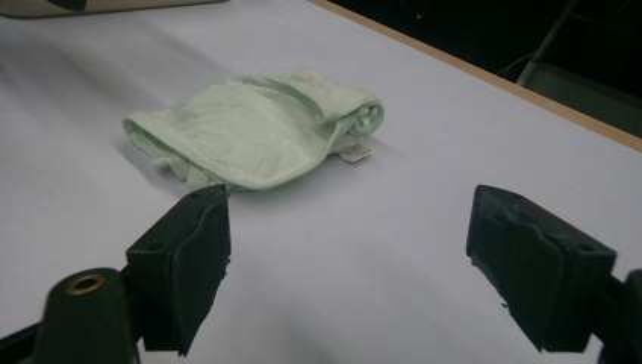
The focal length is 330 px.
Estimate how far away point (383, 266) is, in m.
0.169
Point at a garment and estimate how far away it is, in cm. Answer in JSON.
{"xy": [246, 135], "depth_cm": 19.4}
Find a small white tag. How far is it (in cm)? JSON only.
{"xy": [358, 152], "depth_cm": 23.1}
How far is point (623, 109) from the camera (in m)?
1.333
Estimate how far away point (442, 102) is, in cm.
31.7
